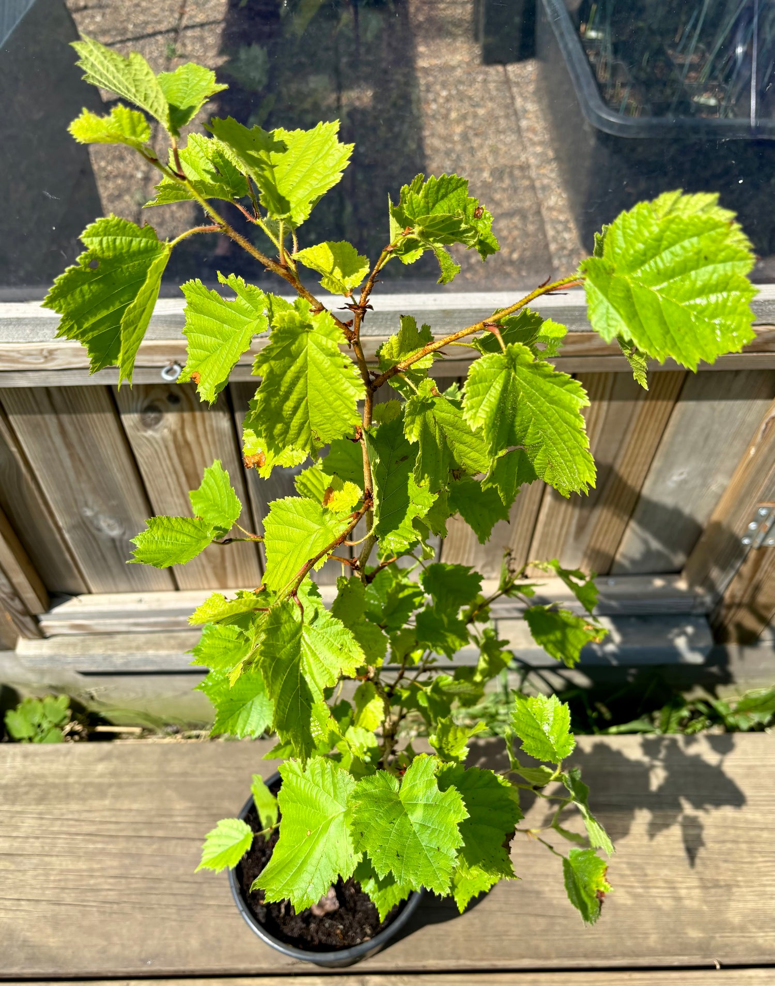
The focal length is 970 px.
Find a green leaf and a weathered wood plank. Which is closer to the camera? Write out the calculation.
Green leaf: at (672, 280), depth ≈ 57.4 cm
Weathered wood plank: at (182, 466), depth ≈ 119.6 cm
Compare the depths: 57.4 < 119.6
Closer to the camera: green leaf
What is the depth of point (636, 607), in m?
1.410
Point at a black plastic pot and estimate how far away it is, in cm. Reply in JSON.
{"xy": [320, 955], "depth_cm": 101.2}
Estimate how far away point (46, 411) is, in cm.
112.7
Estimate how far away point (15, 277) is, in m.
1.011
